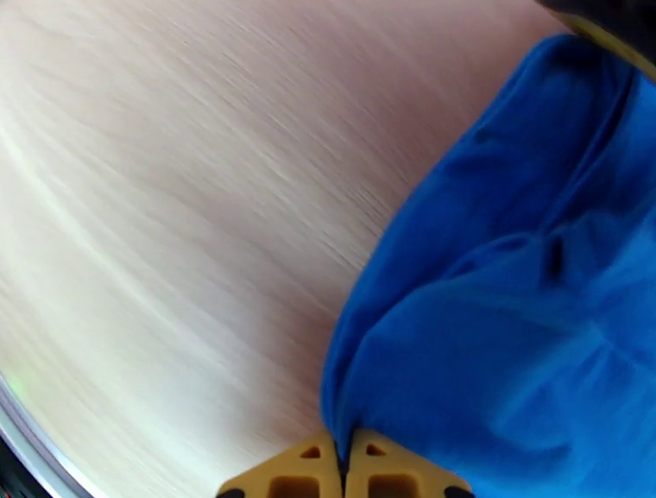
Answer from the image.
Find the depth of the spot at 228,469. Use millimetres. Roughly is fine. Depth: 95 mm.
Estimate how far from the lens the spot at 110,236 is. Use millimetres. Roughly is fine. About 89 mm from the camera.
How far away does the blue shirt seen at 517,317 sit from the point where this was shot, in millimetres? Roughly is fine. Estimated at 83 mm.
